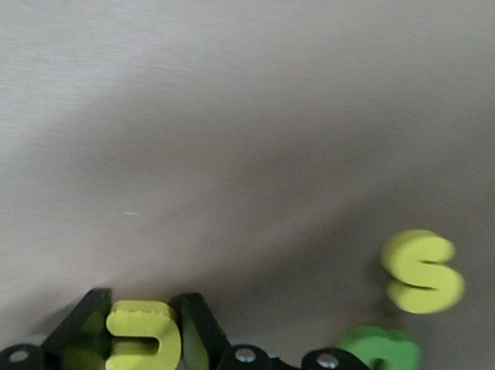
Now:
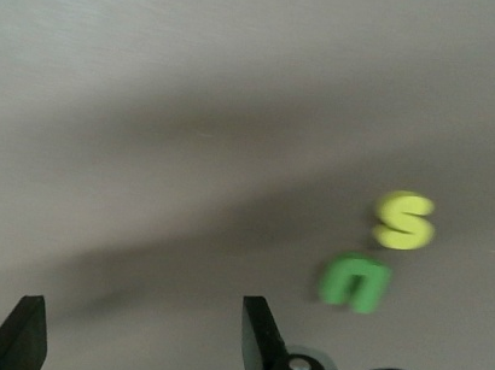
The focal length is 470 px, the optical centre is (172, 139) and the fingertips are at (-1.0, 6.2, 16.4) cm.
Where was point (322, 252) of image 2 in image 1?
[325, 334]
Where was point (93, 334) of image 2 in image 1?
out of view
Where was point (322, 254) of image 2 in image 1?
[325, 337]
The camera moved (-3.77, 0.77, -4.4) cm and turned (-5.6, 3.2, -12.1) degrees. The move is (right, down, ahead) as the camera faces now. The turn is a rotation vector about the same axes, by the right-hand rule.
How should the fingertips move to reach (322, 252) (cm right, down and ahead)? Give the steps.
In image 1: (325, 334)
Lens distortion: small
Without the rotation = (325, 334) rotated by (5.6, -3.2, 12.1) degrees = (255, 303)
Disparity in x = 255 − 322 = -67 px
Pixels from centre = 255 − 172 = 83 px
Depth = (focal length × move right − pixels from centre × move ahead) ÷ disparity = (470 × (-3.77) − 83 × (-4.4)) ÷ (-67) = (-1771.9 − (-365.2)) ÷ (-67) = -1406.7 ÷ (-67) = 21.0 cm
Right of the camera = (x − centre x) × depth ÷ focal length = (322 − 172) × 21.0 ÷ 470 = 6.7 cm
Down from the camera = (y − centre y) × depth ÷ focal length = (252 − 139) × 21.0 ÷ 470 = 5.0 cm
From the fingertips = (right, down, depth) − fingertips = (6.7, 5.0, 21.0) − (-1.0, 6.2, 16.4) = (7.7, -1.2, 4.6) cm
Would the fingertips close on that exact spot? no
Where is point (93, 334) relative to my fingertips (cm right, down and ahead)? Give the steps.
In image 1: out of view, so can't triangulate
Depth by eye ≈ 21.3 cm
Right of the camera = (x − centre x) × depth ÷ focal length = (93 − 172) × 21.3 ÷ 470 = -3.6 cm
Down from the camera = (y − centre y) × depth ÷ focal length = (334 − 139) × 21.3 ÷ 470 = 8.8 cm
From the fingertips = (right, down, depth) − fingertips = (-3.6, 8.8, 21.3) − (-1.0, 6.2, 16.4) = (-2.6, 2.6, 4.9) cm
Would the fingertips close on that exact spot? no
